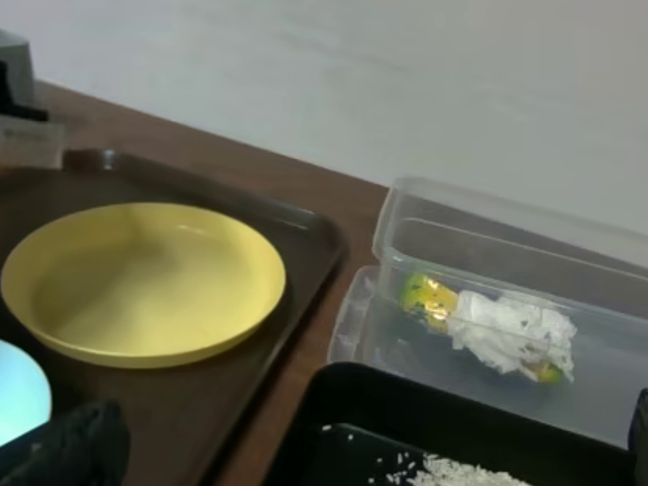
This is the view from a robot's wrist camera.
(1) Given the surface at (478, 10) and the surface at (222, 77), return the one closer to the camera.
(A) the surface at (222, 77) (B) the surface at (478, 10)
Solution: (B) the surface at (478, 10)
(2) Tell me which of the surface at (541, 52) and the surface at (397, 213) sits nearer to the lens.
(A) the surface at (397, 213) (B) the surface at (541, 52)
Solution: (A) the surface at (397, 213)
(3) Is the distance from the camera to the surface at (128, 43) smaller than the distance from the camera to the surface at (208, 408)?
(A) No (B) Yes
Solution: (A) No
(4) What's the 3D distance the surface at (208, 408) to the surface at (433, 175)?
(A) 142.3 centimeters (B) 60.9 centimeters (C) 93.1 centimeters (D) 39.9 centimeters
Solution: (D) 39.9 centimeters
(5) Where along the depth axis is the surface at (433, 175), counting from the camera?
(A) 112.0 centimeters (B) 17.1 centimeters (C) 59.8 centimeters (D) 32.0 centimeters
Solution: (C) 59.8 centimeters
